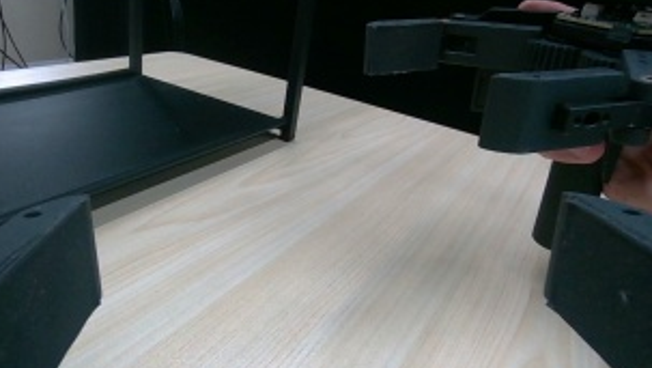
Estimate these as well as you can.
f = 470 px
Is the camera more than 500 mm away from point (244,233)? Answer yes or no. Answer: no
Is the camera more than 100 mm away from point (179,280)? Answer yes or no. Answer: yes
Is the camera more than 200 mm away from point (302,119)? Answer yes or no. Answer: yes
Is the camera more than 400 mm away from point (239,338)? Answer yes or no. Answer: no
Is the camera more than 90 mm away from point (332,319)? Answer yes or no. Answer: yes
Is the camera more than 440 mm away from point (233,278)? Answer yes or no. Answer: no
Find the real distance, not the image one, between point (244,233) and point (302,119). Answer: roughly 202 mm
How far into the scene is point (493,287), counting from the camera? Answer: roughly 239 mm
